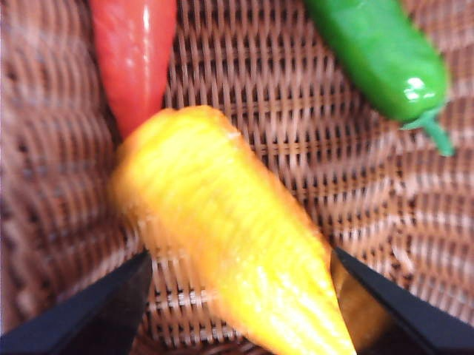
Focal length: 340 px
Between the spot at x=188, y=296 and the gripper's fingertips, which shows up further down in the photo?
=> the spot at x=188, y=296
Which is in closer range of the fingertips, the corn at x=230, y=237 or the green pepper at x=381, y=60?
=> the corn
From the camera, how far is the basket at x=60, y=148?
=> 11.1 centimeters
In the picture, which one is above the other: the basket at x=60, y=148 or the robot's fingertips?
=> the basket at x=60, y=148
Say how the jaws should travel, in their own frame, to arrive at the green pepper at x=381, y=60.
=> right 5.8 centimeters; up 6.8 centimeters; forward 4.6 centimeters
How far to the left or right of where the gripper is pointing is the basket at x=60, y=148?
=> left 6.1 centimeters
